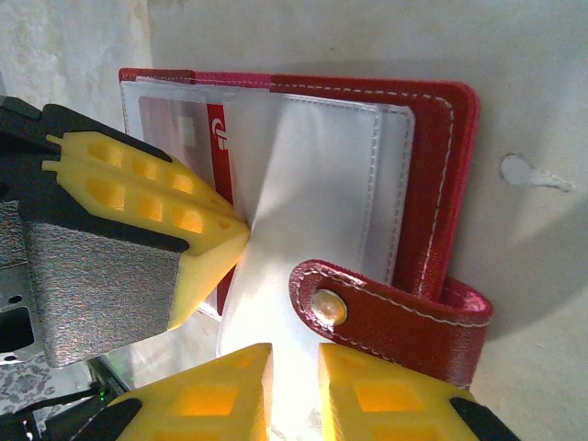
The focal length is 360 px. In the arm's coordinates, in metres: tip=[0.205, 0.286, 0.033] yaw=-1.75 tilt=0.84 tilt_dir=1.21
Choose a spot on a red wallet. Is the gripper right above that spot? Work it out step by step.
Red wallet: at (436, 175)
Going straight down, the gripper lands at: (354, 325)
Offset right in the image ≈ 0.022 m
Offset up in the image ≈ 0.049 m
Image right, in the arm's axes = (cos(yaw), sin(yaw)) = (cos(-1.75), sin(-1.75)) = (-0.178, -0.984)
Image up, in the arm's axes = (-sin(yaw), cos(yaw)) = (0.984, -0.178)
Move = offset right × image right + offset up × image up = 0.022 × (-0.178, -0.984) + 0.049 × (0.984, -0.178) = (0.044, -0.030) m
Goal = tip + move = (0.205, 0.286) + (0.044, -0.030) = (0.249, 0.256) m
Length of the move = √(0.044² + (-0.030)²) = 0.053 m
Lined up (within 0.02 m)? 0.053 ≥ 0.02, so no
